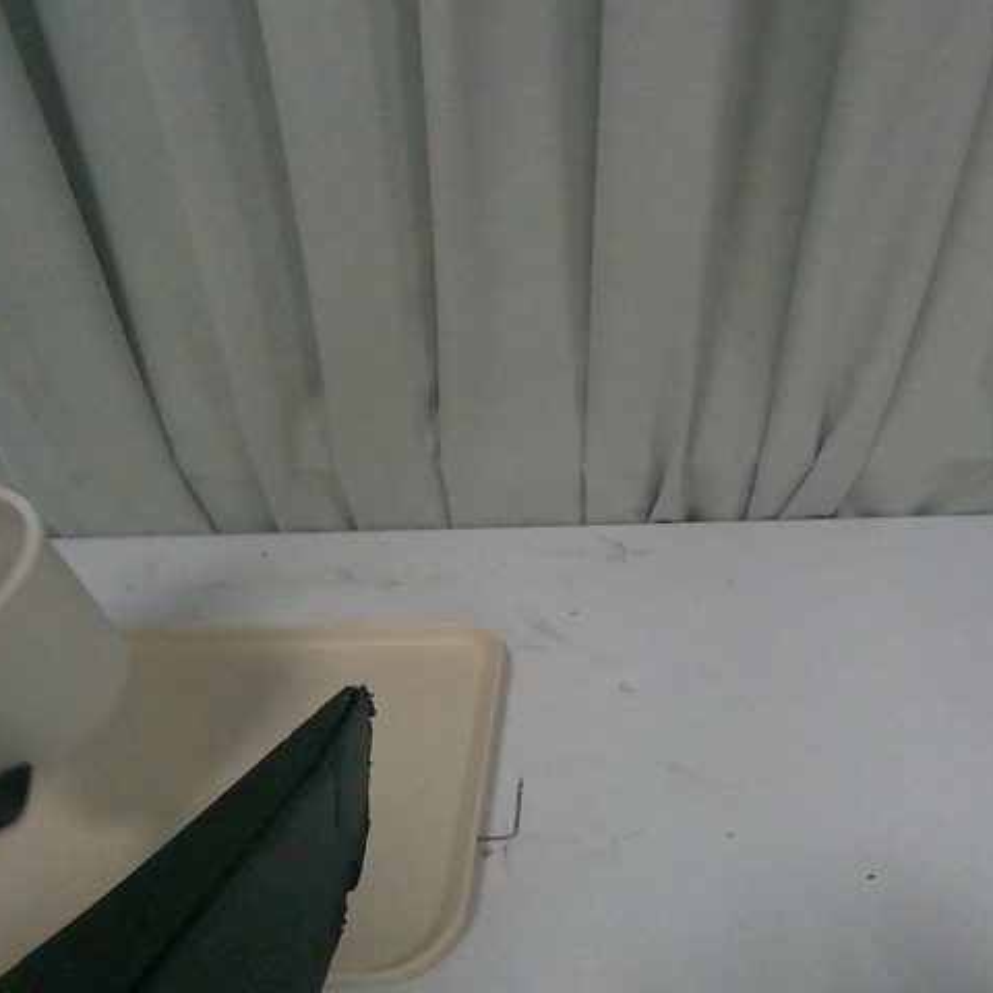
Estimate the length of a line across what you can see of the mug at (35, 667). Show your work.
True span ≈ 9.8 cm
Endpoints: (35, 512), (35, 766)
Apparent span = 766 − 512 = 254 px
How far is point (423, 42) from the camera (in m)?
0.402
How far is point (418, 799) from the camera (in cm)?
41.0
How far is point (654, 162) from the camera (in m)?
0.441
